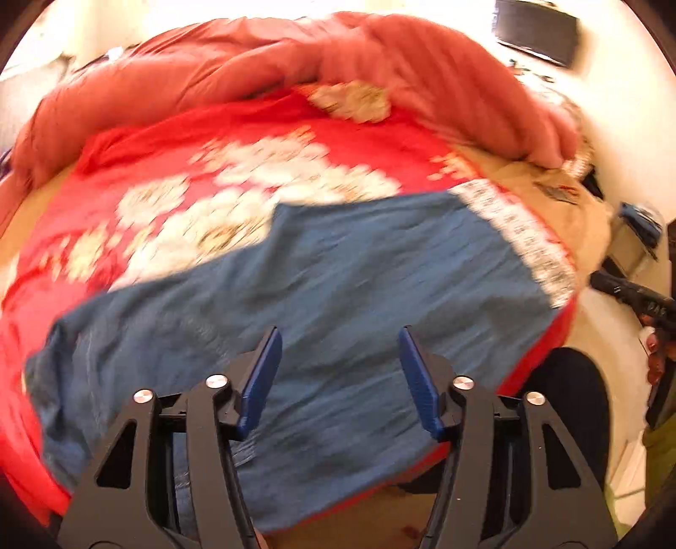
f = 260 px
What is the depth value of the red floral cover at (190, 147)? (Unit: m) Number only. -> 0.384
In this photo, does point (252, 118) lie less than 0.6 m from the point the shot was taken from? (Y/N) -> Y.
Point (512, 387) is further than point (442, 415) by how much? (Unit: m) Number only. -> 0.099
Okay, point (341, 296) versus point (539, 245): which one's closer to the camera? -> point (341, 296)
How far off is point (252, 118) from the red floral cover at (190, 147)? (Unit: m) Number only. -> 0.143
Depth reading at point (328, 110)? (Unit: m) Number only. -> 0.475
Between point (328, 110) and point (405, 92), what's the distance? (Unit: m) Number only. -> 0.203
